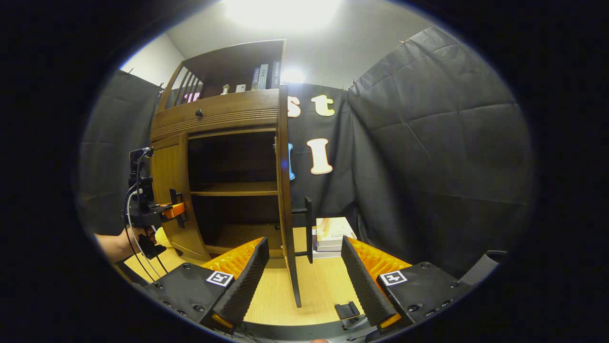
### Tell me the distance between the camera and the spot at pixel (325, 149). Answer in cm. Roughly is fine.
124

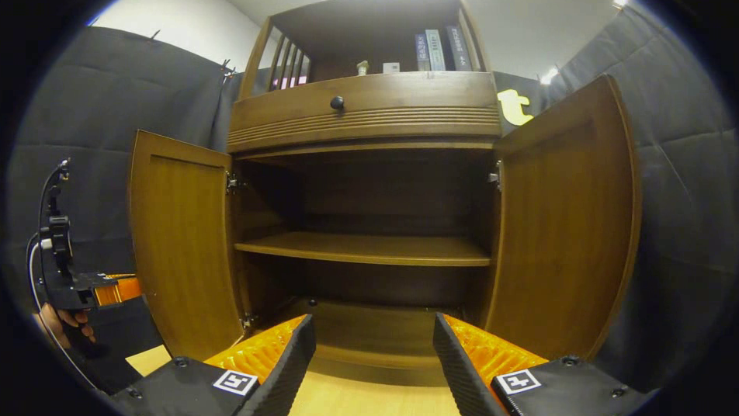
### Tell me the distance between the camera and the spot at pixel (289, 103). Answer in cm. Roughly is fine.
45

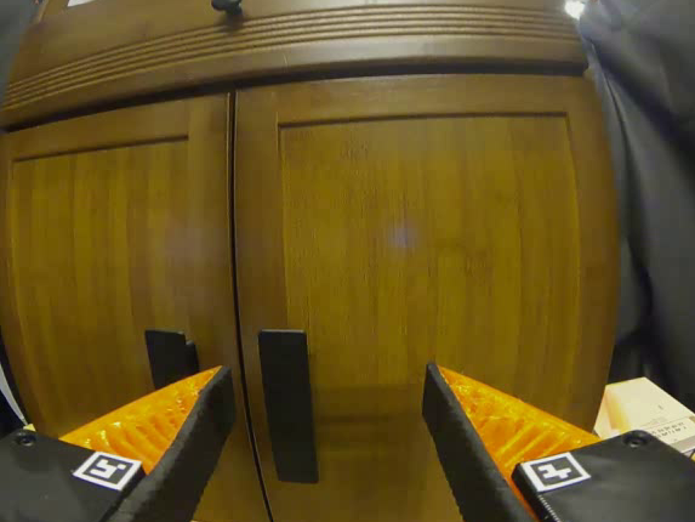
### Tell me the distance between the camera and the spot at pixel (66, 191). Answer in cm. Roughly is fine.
26

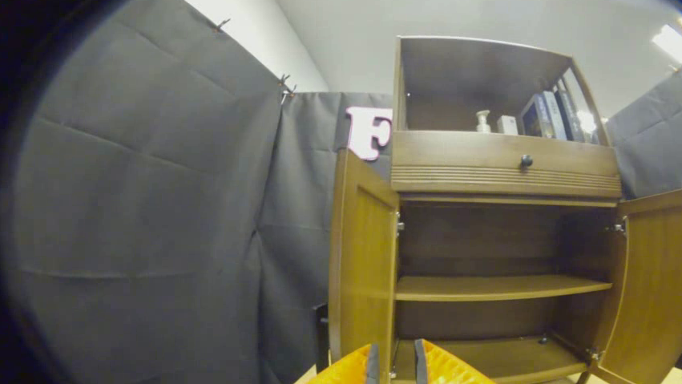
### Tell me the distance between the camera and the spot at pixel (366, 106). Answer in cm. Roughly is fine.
156

